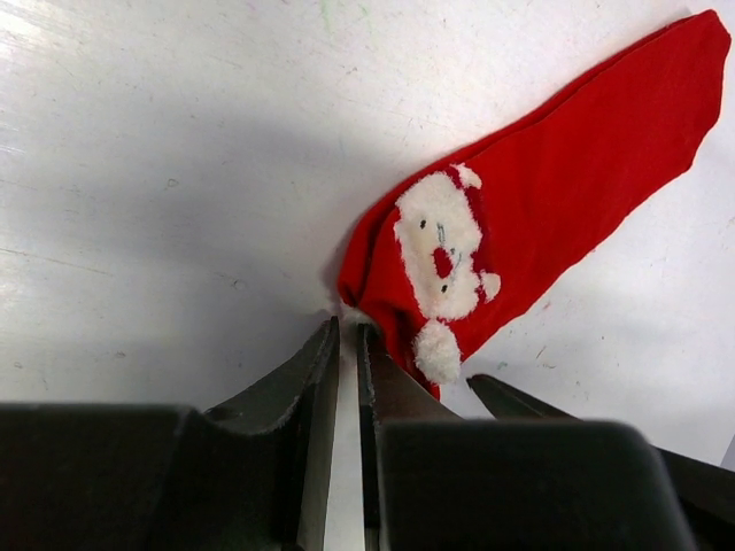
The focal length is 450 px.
- Quick one: depth of pixel [162, 33] (mm)?
= 105
- Quick one: depth of pixel [497, 196] (mm)?
= 168
- Quick one: depth of pixel [78, 29] (mm)?
= 96
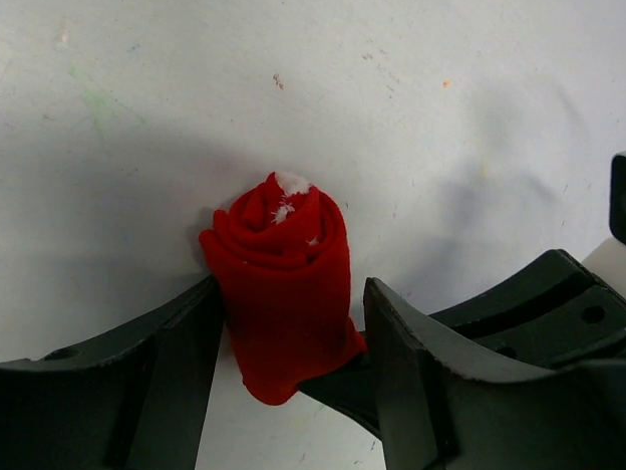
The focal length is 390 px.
- Quick one: depth of pixel [255, 323] (mm)?
= 141
- Quick one: depth of pixel [404, 104] (mm)?
= 196
- Quick one: depth of pixel [528, 124] (mm)?
= 281
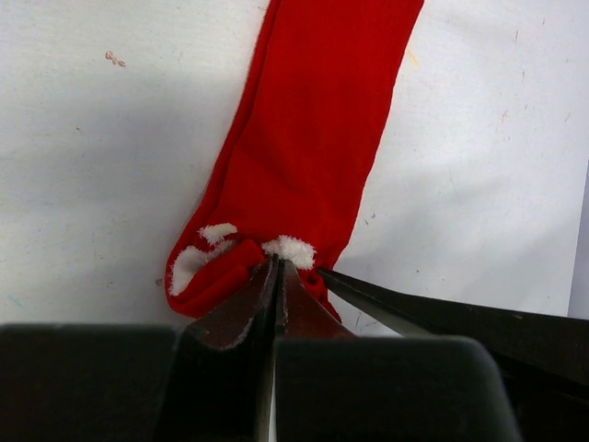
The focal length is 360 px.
- Quick one: depth of pixel [314, 182] (mm)?
= 162
- Quick one: depth of pixel [445, 210] (mm)?
= 258
- Quick one: depth of pixel [74, 288] (mm)?
= 114
